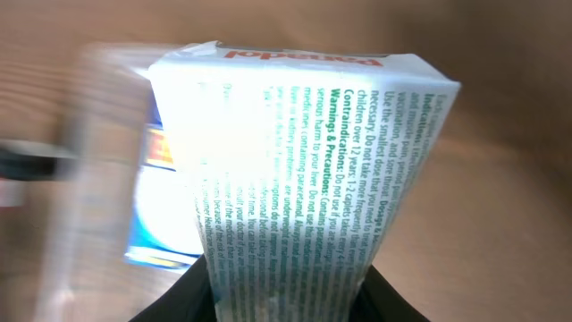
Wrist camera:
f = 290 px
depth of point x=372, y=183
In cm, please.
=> 6.0 cm.
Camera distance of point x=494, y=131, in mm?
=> 255 mm.
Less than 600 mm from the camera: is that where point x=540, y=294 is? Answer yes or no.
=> Yes.
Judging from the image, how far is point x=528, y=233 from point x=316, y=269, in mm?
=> 269 mm.
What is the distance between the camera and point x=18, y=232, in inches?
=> 13.9 in.
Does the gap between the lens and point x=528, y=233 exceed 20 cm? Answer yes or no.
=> Yes.
